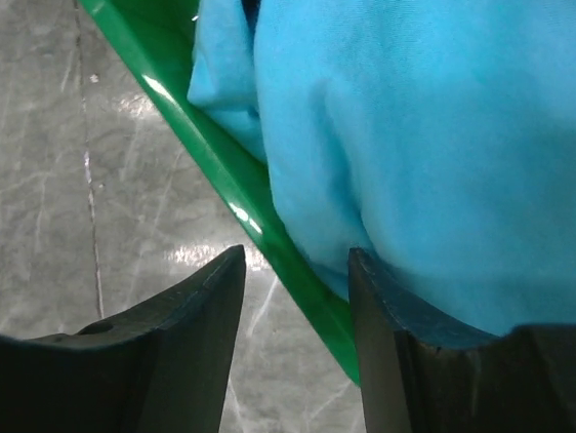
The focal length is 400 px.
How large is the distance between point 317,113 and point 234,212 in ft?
0.195

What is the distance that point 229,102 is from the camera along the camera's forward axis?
158 mm

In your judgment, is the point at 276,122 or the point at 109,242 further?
the point at 109,242

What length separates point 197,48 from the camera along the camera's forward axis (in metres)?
0.147

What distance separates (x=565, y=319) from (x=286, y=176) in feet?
0.331

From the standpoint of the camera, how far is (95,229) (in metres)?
0.252

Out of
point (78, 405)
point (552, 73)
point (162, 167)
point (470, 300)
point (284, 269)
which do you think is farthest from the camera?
point (162, 167)

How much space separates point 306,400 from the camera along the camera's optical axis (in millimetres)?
239

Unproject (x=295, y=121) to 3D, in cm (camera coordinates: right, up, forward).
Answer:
(0.3, 3.0, 12.8)

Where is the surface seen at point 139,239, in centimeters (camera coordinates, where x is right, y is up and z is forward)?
(-8.9, -1.4, 24.6)

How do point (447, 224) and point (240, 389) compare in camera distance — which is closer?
point (447, 224)

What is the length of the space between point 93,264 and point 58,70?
117 millimetres

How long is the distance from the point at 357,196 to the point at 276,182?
0.098 ft

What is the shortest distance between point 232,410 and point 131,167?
0.522 feet

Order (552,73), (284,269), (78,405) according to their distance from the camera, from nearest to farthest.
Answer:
(78,405) → (552,73) → (284,269)

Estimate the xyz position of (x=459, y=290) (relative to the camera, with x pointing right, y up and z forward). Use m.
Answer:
(0.055, -0.024, 0.127)

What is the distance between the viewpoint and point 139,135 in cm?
23.5

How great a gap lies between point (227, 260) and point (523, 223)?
0.092 meters

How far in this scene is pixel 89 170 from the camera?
246 millimetres

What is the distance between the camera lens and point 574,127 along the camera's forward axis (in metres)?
0.107

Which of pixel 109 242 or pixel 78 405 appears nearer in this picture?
pixel 78 405

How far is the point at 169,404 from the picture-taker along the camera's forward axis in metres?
0.075

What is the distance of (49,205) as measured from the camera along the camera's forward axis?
0.257 meters
